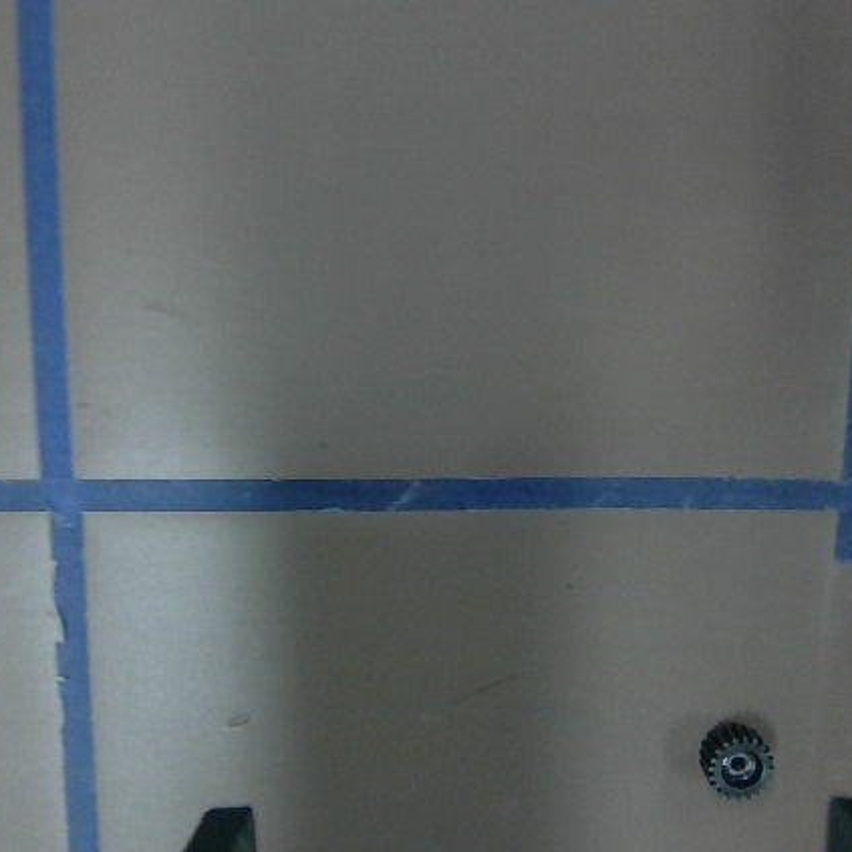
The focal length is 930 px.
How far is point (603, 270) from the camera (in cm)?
27.7
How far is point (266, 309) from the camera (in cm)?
27.8
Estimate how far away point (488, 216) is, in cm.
27.4
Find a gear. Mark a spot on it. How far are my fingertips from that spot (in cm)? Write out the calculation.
Where the fingertips would meet: at (535, 822), depth ≈ 16.0 cm
Gear: at (736, 760), depth ≈ 30.2 cm
Ahead = object depth - fingertip depth = 30.2 - 16.0 = 14.2 cm
Right of the fingertips ≈ 7.6 cm
Down from the fingertips ≈ 3.1 cm
Distance = √(ahead² + right² + down²) = √(14.2² + 7.6² + 3.1²) = 16.4 cm
